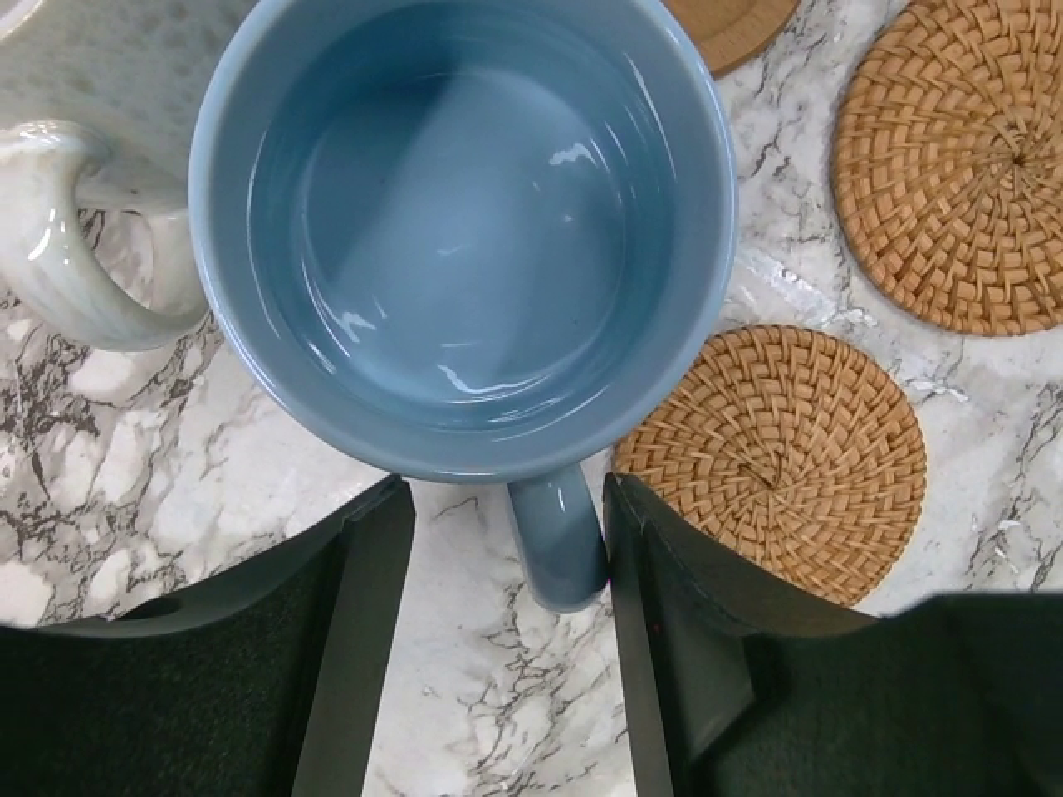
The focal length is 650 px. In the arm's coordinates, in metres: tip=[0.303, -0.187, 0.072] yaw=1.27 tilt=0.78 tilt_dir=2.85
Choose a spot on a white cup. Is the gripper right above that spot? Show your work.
White cup: pixel (105, 78)
Spot straight below the gripper: (506, 488)
Offset right in the picture ≈ -0.069 m
Offset up in the picture ≈ 0.080 m
Picture right, in the arm's axes = (cos(yaw), sin(yaw)) = (cos(1.27), sin(1.27)) = (0.296, 0.955)
Picture up, in the arm's axes = (-sin(yaw), cos(yaw)) = (-0.955, 0.296)
Move = offset right × picture right + offset up × picture up = -0.069 × (0.296, 0.955) + 0.080 × (-0.955, 0.296) = (-0.097, -0.042) m
Target = tip + move = (0.303, -0.187) + (-0.097, -0.042) = (0.206, -0.229) m
Distance to move = √((-0.097)² + (-0.042)²) = 0.106 m
Lined up (within 0.02 m)? 0.106 ≥ 0.02, so no
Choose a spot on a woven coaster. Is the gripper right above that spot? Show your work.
Woven coaster: pixel (784, 447)
Spot straight below the gripper: (506, 488)
Offset right in the picture ≈ 0.083 m
Offset up in the picture ≈ 0.000 m
Picture right, in the arm's axes = (cos(yaw), sin(yaw)) = (cos(1.27), sin(1.27)) = (0.296, 0.955)
Picture up, in the arm's axes = (-sin(yaw), cos(yaw)) = (-0.955, 0.296)
Move = offset right × picture right + offset up × picture up = 0.083 × (0.296, 0.955) + 0.000 × (-0.955, 0.296) = (0.025, 0.079) m
Target = tip + move = (0.303, -0.187) + (0.025, 0.079) = (0.328, -0.108) m
Distance to move = √(0.025² + 0.079²) = 0.083 m
Lined up (within 0.02 m)? 0.083 ≥ 0.02, so no
